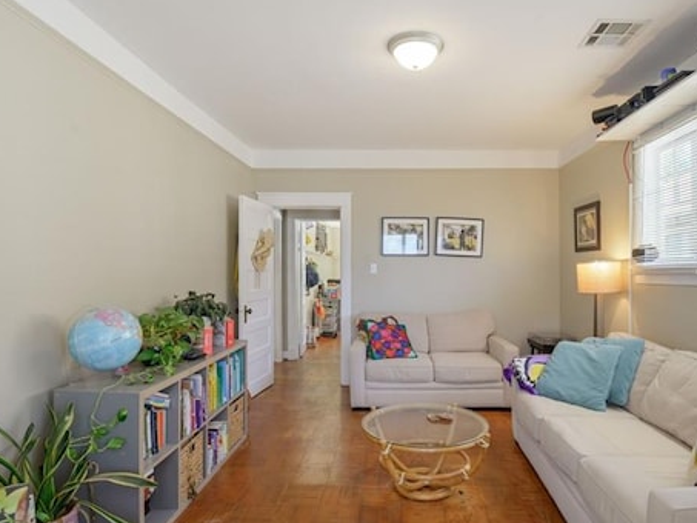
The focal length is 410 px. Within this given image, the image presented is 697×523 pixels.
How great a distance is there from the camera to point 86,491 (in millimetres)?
1837

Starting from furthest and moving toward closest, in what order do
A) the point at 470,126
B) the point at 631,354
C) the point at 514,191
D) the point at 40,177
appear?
the point at 514,191 → the point at 470,126 → the point at 631,354 → the point at 40,177

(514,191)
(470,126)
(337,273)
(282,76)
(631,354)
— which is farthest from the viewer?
(337,273)

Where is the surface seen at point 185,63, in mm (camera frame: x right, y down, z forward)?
(-949, -1167, 2616)

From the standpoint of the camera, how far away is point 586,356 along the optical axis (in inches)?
91.5

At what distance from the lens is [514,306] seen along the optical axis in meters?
4.16

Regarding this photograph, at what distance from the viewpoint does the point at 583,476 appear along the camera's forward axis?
156cm

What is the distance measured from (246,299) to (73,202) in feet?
6.36

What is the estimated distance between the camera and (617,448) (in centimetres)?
169

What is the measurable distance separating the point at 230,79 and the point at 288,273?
11.2 feet

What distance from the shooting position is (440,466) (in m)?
2.33

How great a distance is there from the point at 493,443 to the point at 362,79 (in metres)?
2.64

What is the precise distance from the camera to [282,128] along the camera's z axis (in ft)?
12.2

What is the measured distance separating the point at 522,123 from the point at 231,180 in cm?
263

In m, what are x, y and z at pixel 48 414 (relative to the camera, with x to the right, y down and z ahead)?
(-1.30, 0.68, 1.89)

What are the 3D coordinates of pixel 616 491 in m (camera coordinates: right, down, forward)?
(0.98, 0.84, 1.35)

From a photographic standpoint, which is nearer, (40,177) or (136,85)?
(40,177)

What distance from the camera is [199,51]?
247cm

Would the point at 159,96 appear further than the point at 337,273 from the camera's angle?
No

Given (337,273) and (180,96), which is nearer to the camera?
(180,96)

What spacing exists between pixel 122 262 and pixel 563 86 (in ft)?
9.70

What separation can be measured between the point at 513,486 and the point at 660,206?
6.67ft

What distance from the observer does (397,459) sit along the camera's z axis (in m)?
2.40
